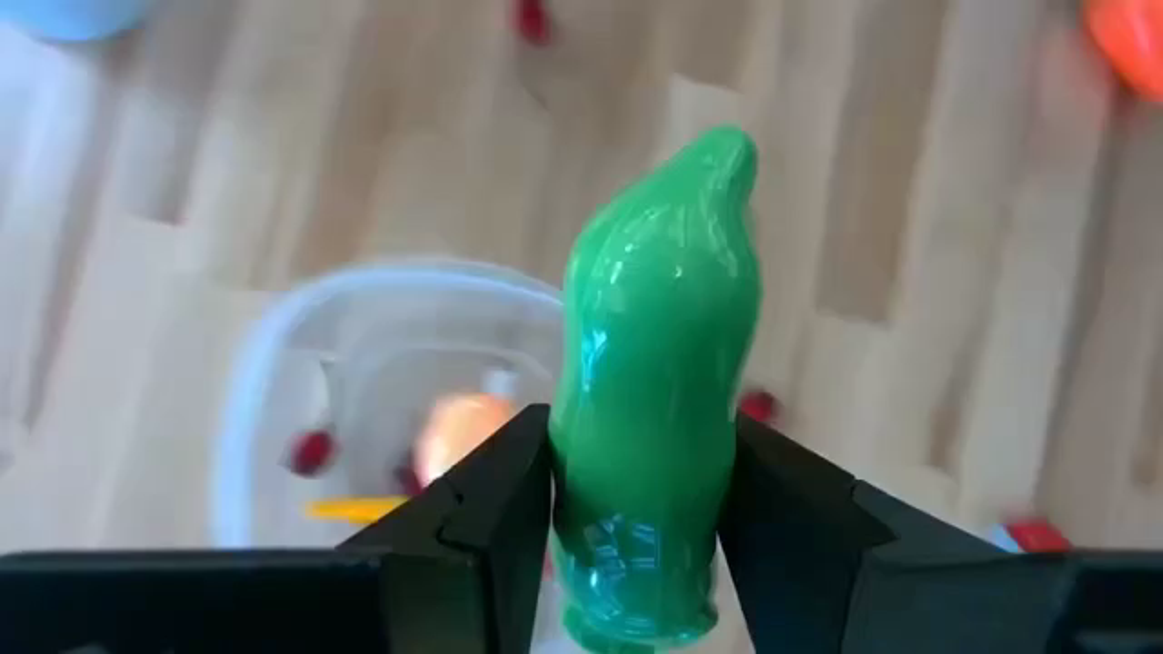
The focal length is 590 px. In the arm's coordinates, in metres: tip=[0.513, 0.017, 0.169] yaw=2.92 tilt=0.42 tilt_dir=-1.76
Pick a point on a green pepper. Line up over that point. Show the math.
Green pepper: at (658, 384)
Going straight down, the gripper lands at: (640, 436)
Error right in the image ≈ 0.000 m
Error up in the image ≈ 0.010 m
Image right, in the arm's axes = (cos(yaw), sin(yaw)) = (cos(2.92), sin(2.92)) = (-0.976, 0.220)
Image up, in the arm's axes = (-sin(yaw), cos(yaw)) = (-0.220, -0.976)
Move = error right × image right + error up × image up = 0.000 × (-0.976, 0.220) + 0.010 × (-0.220, -0.976) = (-0.002, -0.010) m
New position = tip + move = (0.513, 0.017) + (-0.002, -0.010) = (0.511, 0.007) m
Distance to move = √((-0.002)² + (-0.010)²) = 0.010 m
Already lined up (within 0.02 m)? 0.010 < 0.02, so yes
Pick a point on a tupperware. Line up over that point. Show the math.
Tupperware: at (347, 427)
Going straight down, the gripper lands at: (640, 436)
Error right in the image ≈ -0.127 m
Error up in the image ≈ -0.013 m
Image right, in the arm's axes = (cos(yaw), sin(yaw)) = (cos(2.92), sin(2.92)) = (-0.976, 0.220)
Image up, in the arm's axes = (-sin(yaw), cos(yaw)) = (-0.220, -0.976)
Move = error right × image right + error up × image up = -0.127 × (-0.976, 0.220) + (-0.013) × (-0.220, -0.976) = (0.127, -0.015) m
New position = tip + move = (0.513, 0.017) + (0.127, -0.015) = (0.640, 0.002) m
Distance to move = √(0.127² + (-0.015)²) = 0.128 m
Already lined up (within 0.02 m)? 0.128 ≥ 0.02, so no
